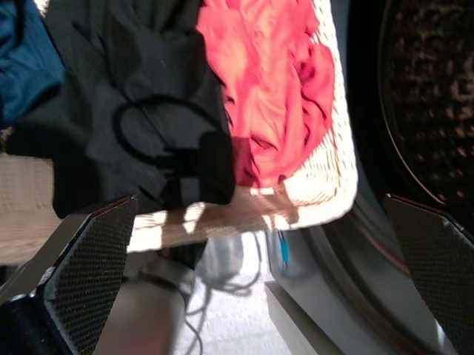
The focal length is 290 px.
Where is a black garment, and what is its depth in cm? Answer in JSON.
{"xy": [135, 123], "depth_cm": 24.2}
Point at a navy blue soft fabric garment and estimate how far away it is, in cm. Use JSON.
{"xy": [32, 70], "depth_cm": 25.3}
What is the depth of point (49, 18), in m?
0.260
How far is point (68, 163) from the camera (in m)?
0.235
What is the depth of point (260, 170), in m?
0.289
